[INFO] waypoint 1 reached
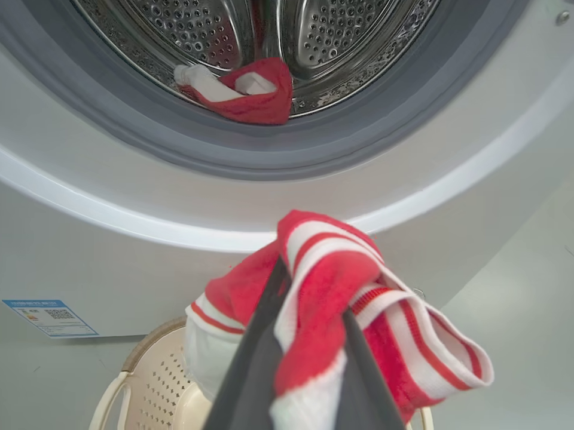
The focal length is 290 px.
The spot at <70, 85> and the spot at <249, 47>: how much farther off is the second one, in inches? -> 12.0 inches.
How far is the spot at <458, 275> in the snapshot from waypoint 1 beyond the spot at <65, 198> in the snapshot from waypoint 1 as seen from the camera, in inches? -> 5.3 inches.
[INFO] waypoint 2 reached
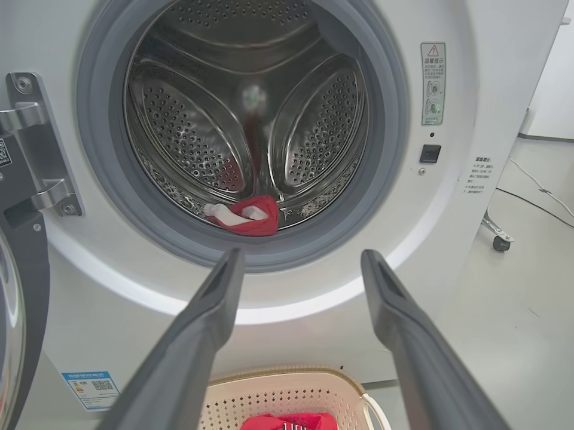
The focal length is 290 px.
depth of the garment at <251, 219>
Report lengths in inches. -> 16.2 inches.
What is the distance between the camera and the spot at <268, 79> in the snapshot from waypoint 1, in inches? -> 10.3 inches.
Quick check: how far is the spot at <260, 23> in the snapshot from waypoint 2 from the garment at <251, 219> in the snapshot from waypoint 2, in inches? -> 13.0 inches.
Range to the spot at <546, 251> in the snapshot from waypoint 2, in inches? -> 38.9 inches.
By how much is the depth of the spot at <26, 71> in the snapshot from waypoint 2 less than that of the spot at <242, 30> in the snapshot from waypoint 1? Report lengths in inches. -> 8.7 inches.
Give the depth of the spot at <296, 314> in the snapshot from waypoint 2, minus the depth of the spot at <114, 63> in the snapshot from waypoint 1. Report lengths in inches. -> 6.9 inches.
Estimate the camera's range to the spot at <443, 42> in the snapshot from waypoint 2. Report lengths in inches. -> 10.4 inches.
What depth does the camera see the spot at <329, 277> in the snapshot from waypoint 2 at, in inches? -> 15.3 inches.
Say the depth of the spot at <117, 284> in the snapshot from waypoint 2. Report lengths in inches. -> 13.6 inches.
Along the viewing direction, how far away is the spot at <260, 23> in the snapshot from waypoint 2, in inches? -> 19.4 inches.
